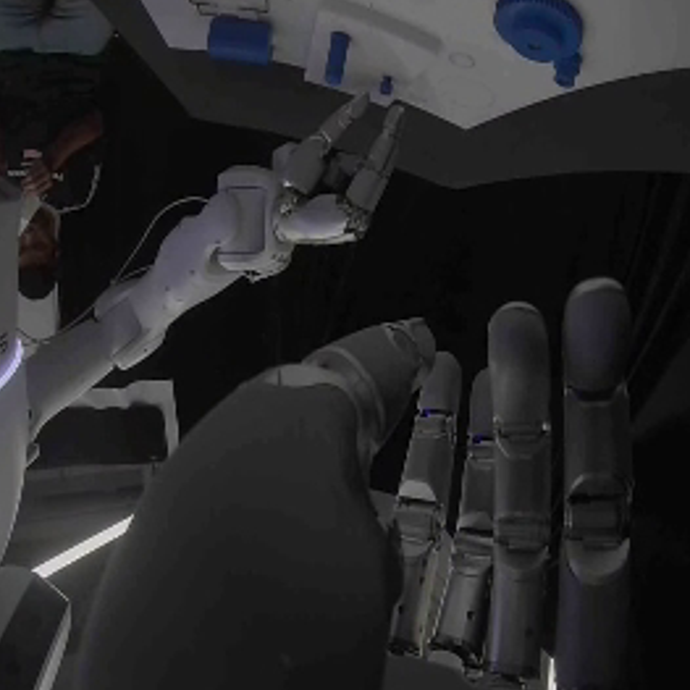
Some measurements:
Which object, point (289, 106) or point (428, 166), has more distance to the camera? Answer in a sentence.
Between point (289, 106) and point (428, 166), the object deeper in the scene is point (428, 166).
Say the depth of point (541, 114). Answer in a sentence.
Point (541, 114) is at a depth of 32.9 centimeters.
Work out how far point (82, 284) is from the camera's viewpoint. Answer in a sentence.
In this image, the depth of point (82, 284) is roughly 121.1 centimeters.
